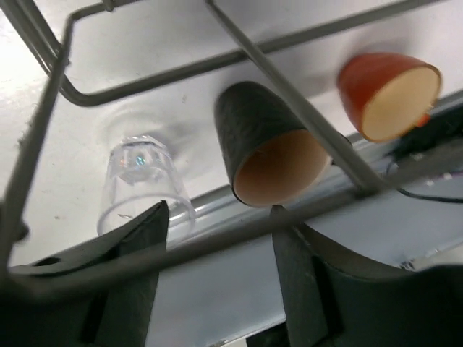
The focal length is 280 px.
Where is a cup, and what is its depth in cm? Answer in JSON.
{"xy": [273, 159], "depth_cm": 21.5}
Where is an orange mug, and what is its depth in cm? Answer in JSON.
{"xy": [388, 90], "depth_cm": 19.3}
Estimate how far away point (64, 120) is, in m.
0.195
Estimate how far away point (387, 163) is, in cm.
35.2
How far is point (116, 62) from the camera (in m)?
0.179
